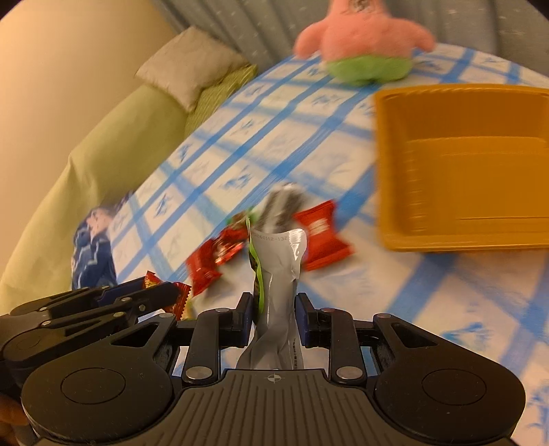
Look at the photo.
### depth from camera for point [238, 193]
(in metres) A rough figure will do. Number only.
0.37

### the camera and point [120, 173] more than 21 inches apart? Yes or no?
Yes.

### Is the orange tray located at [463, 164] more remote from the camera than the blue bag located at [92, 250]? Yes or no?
No.

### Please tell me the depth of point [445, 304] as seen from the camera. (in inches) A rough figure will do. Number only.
7

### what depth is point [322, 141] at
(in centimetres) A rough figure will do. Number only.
35

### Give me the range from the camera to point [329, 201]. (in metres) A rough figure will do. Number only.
0.26

